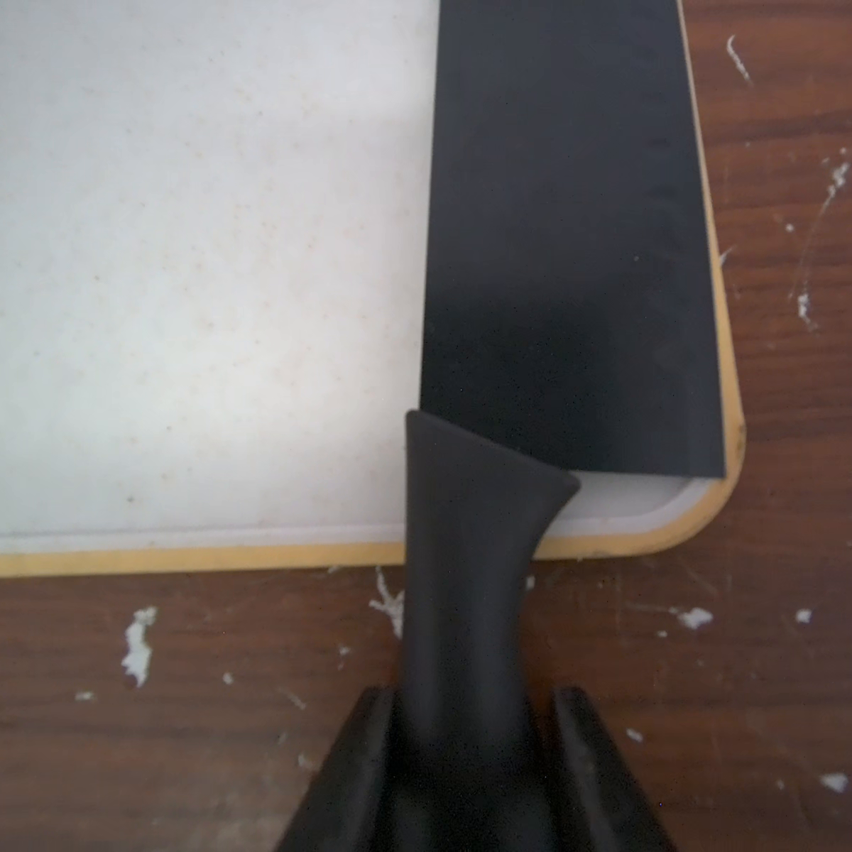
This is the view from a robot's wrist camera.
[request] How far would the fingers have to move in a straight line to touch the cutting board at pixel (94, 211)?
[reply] about 14.3 centimetres
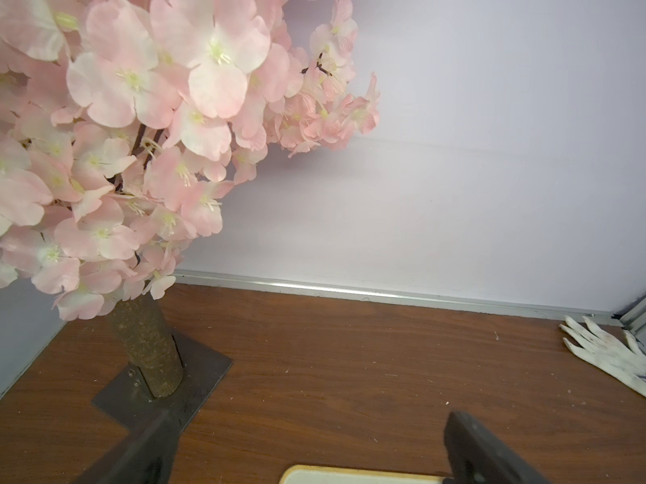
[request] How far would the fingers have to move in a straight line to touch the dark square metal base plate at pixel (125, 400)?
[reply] about 40.6 centimetres
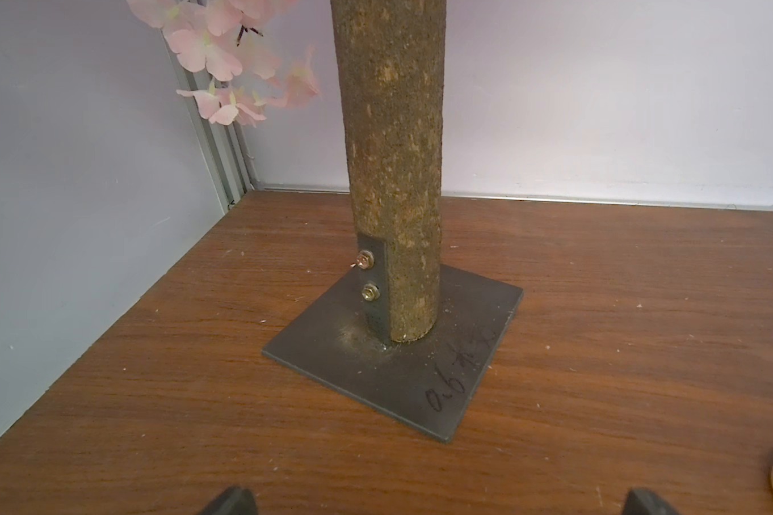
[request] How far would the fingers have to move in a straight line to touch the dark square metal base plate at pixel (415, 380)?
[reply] about 13.7 centimetres
